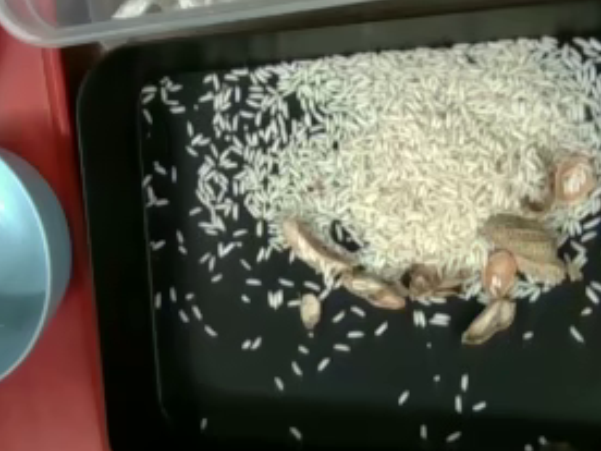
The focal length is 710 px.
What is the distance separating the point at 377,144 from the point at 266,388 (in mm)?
118

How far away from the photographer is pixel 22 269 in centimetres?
32.4

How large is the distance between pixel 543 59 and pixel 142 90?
0.526 ft

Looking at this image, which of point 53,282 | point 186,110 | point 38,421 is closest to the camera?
point 53,282

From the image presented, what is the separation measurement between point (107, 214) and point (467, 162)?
146 mm

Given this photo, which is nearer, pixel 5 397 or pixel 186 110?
pixel 186 110

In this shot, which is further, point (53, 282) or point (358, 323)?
point (358, 323)

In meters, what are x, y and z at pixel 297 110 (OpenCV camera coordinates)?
(-0.002, -0.048, 0.296)

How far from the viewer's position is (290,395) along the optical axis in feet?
1.040

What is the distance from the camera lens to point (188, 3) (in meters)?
0.218

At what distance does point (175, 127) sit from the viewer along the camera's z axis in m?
0.305

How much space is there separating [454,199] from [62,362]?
0.644ft

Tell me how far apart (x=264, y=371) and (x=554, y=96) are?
0.162 m

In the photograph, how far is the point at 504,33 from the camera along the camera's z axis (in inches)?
10.82

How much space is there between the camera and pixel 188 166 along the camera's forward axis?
0.307m

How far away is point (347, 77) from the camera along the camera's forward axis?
290 mm

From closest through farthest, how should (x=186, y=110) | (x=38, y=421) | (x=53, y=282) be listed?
(x=53, y=282) < (x=186, y=110) < (x=38, y=421)

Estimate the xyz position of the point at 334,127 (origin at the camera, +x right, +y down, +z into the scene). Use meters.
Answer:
(0.013, -0.040, 0.295)

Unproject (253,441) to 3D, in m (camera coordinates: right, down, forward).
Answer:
(-0.022, 0.098, 0.322)

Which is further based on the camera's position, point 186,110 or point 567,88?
point 186,110

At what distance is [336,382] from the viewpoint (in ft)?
1.026

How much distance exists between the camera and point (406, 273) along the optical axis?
0.294 metres

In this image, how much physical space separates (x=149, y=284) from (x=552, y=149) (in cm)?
17.5
